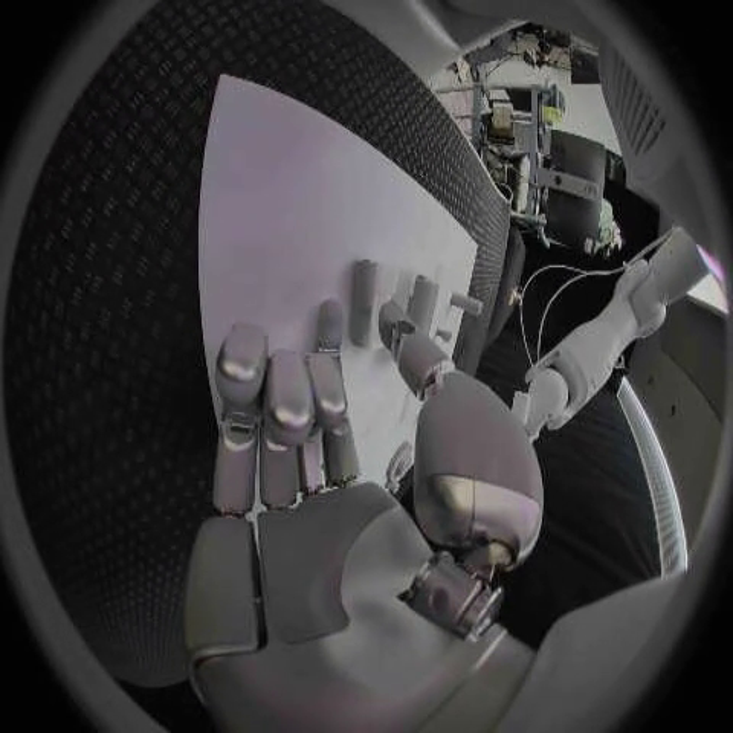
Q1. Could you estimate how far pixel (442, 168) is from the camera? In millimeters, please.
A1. 176 mm

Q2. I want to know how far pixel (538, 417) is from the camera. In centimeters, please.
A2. 29.0 cm

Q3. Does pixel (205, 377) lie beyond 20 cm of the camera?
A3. no

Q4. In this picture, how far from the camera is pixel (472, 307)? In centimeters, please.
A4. 24.6 cm

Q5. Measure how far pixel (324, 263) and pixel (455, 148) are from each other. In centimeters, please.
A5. 22.2 cm

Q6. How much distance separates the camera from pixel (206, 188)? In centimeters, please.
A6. 6.1 cm

